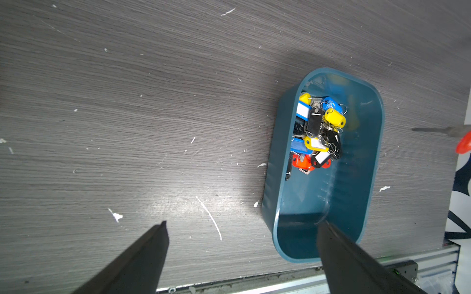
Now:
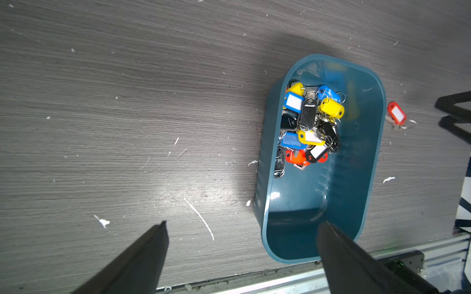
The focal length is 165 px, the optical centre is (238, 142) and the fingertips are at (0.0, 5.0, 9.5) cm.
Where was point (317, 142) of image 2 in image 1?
[321, 149]
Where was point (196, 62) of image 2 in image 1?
[216, 68]
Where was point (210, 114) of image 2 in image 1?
[225, 116]
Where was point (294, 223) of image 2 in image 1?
[300, 225]
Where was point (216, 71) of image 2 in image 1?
[233, 78]
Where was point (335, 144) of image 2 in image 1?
[338, 151]
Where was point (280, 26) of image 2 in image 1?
[291, 42]
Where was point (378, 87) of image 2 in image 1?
[377, 100]
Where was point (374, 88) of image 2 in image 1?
[374, 101]
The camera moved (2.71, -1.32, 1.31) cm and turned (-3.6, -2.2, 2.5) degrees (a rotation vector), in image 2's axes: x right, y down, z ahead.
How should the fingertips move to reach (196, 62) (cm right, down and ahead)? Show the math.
Same point in image 1: (216, 68)
Lens distortion: small
Corrected for the turn = (216, 68) rotated by (3.6, 2.2, -2.5) degrees = (218, 57)
Shift in x = 218 - 196 = 22 px
Pixels from centre = 218 - 238 = -20 px
Depth = (focal length * move right - pixels from centre * move ahead) / shift = (165 * 2.71 - (-20) * 1.31) / 22 = (447.15 - (-26.2)) / 22 = 473.35 / 22 = 21.5 cm
Right of the camera ≈ -5.5 cm
Down from the camera ≈ -9.8 cm
From the fingertips = (right, down, depth) - fingertips = (-5.5, -9.8, 21.5) - (0.0, 5.0, 9.5) = (-5.5, -14.8, 12.0) cm
Is that point where the fingertips would close? no
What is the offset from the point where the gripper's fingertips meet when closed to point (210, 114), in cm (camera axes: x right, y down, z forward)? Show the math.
Same point in image 1: (225, 116)
Lens distortion: small
Corrected for the turn = (225, 116) rotated by (3.6, 2.2, -2.5) degrees = (230, 106)
Shift in x = 230 - 210 = 20 px
Pixels from centre = 230 - 238 = -8 px
Depth = (focal length * move right - pixels from centre * move ahead) / shift = (165 * 2.71 - (-8) * 1.31) / 20 = (447.15 - (-10.48)) / 20 = 457.63 / 20 = 22.9 cm
Right of the camera ≈ -3.9 cm
Down from the camera ≈ -3.7 cm
From the fingertips = (right, down, depth) - fingertips = (-3.9, -3.7, 22.9) - (0.0, 5.0, 9.5) = (-3.9, -8.7, 13.4) cm
Is that point where the fingertips would close? no
